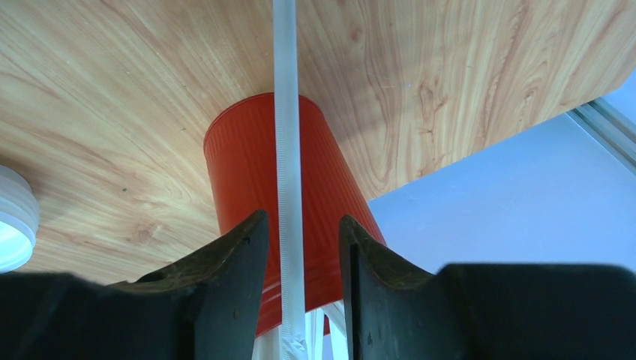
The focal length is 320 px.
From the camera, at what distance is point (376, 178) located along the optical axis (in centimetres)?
39.8

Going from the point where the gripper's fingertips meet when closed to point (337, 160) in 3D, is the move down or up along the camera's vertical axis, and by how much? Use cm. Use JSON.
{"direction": "up", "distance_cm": 3.0}

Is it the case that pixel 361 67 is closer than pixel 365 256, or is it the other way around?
pixel 365 256

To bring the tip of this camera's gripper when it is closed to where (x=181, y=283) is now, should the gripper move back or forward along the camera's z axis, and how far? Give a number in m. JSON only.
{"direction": "back", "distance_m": 0.082}

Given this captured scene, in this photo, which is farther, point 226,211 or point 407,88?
point 407,88

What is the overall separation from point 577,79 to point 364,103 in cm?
28.2

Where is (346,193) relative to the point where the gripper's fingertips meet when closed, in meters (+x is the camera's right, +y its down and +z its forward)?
(0.026, -0.008, 0.057)

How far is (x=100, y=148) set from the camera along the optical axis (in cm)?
22.5

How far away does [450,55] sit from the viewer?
269 millimetres

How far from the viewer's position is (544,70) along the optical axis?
332mm

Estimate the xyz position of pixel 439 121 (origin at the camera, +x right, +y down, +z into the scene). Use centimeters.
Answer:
(13.5, -6.1, 34.6)

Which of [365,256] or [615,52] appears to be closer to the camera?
[365,256]

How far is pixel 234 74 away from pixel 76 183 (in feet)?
0.492

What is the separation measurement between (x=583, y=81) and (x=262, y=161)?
1.330 ft

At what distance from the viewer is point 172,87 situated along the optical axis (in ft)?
0.677

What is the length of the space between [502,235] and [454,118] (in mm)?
195

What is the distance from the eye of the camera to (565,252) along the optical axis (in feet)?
1.329

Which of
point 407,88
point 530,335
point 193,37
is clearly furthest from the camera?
point 407,88

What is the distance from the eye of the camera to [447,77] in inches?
11.44

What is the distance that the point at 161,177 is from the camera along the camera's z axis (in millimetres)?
270

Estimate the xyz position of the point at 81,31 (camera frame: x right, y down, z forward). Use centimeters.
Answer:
(-11.9, -7.5, 16.3)

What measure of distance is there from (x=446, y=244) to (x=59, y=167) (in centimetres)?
43.9

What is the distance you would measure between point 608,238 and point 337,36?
1.416 ft

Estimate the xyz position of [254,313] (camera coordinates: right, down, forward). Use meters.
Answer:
(-0.022, 0.049, 0.117)

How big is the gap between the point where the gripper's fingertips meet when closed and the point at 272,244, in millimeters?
36

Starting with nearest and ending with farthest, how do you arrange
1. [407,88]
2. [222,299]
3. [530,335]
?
[530,335]
[222,299]
[407,88]

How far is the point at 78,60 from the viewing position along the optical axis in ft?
0.570
